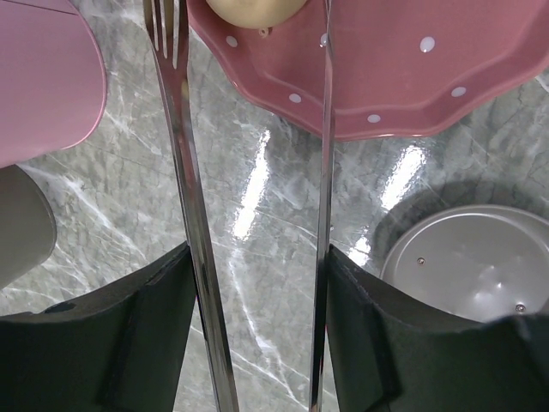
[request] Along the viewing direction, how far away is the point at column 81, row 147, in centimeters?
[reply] ~23.5 centimeters
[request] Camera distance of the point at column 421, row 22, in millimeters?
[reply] ~165 millimeters
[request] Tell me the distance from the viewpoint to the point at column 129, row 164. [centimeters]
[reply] ~23.4 centimeters
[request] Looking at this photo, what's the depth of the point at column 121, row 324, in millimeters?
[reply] ~74 millimeters
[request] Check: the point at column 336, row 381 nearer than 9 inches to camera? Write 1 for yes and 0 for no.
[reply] 1
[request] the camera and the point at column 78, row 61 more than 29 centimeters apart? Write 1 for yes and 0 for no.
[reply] 0
